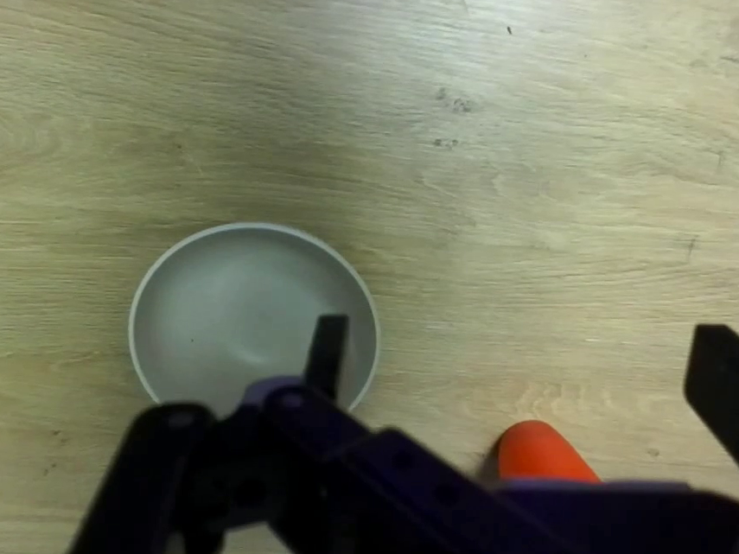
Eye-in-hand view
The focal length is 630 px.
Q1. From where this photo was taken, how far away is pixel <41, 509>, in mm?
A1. About 503 mm

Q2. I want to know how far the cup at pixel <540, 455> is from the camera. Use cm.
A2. About 45.1 cm

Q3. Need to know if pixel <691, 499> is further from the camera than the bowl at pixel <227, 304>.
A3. No

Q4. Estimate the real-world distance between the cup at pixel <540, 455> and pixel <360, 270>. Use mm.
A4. About 185 mm

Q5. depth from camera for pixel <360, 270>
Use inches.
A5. About 17.9 in

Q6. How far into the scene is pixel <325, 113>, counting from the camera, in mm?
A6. About 417 mm

